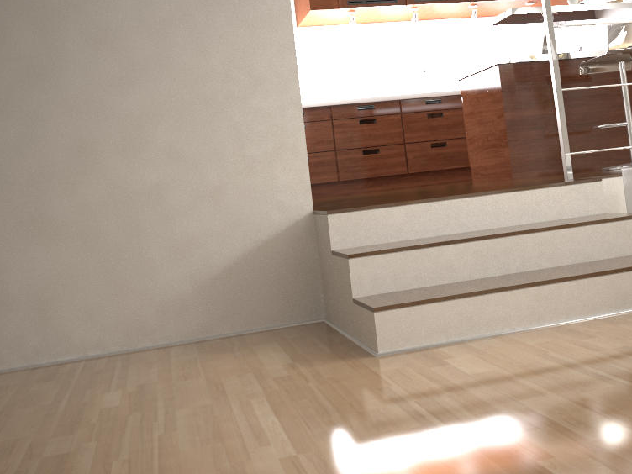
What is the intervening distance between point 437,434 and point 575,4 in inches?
148

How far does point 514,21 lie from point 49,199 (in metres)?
3.19

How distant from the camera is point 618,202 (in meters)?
3.37

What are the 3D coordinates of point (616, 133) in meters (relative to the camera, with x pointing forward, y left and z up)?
(4.78, -2.00, 0.69)

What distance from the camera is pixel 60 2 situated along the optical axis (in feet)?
9.25

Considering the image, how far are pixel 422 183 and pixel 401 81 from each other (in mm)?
1156

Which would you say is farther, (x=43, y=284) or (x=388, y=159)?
(x=388, y=159)

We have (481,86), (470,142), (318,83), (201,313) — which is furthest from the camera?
(318,83)

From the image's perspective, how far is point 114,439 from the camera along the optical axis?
1.86 m

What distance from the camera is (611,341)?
85.9 inches

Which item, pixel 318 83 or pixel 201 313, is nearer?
pixel 201 313

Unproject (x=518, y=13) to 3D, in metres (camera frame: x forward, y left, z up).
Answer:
(4.41, -1.27, 1.39)

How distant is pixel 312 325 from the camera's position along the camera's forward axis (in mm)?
3013

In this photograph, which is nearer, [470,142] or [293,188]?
[293,188]

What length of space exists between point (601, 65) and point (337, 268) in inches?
107

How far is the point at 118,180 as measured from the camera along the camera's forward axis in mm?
2900

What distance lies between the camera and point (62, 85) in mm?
2838

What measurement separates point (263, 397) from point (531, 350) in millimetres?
790

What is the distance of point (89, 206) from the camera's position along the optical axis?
9.46 ft

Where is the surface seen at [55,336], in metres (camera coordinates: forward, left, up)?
(2.88, 0.98, -0.37)

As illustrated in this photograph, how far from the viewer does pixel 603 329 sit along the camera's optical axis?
7.67 ft

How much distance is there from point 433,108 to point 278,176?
356 centimetres

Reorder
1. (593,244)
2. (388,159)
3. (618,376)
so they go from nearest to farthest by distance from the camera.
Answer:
(618,376), (593,244), (388,159)
